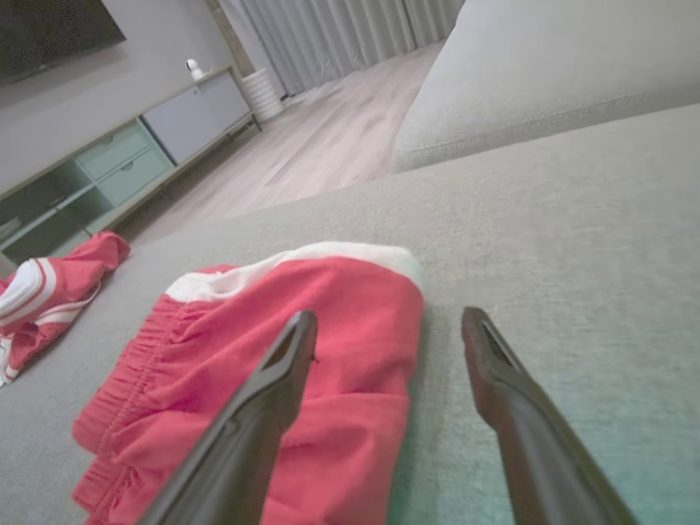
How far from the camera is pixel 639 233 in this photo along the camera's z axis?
0.518 feet

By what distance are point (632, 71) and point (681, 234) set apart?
35.5 centimetres

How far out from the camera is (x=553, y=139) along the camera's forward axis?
0.28 metres

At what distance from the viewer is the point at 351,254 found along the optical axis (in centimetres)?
15.7

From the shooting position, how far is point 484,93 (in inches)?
19.43

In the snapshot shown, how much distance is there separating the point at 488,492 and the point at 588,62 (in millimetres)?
522

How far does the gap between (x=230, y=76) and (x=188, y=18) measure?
0.62m

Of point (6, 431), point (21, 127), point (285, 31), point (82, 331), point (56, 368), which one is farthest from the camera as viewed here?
point (285, 31)

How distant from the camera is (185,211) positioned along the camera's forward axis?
2.07 metres

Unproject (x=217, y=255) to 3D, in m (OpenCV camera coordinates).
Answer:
(-0.125, -0.006, 0.357)

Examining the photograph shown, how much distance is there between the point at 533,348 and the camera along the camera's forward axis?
137 millimetres

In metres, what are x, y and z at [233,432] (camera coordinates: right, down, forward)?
(-0.022, 0.033, 0.069)

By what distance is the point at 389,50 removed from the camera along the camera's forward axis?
11.002 ft

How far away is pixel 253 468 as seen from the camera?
66mm

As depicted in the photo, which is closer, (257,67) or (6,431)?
(6,431)

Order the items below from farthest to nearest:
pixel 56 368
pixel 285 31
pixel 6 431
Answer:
pixel 285 31 > pixel 56 368 > pixel 6 431

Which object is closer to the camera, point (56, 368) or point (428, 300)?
point (428, 300)

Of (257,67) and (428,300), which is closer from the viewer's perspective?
(428,300)

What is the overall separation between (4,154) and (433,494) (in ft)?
8.34

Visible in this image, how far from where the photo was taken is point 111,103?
2.38 metres

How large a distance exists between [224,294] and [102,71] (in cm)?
288.0

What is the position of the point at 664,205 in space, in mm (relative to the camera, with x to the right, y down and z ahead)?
(158, -30, 166)

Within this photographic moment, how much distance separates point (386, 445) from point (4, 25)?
2733mm
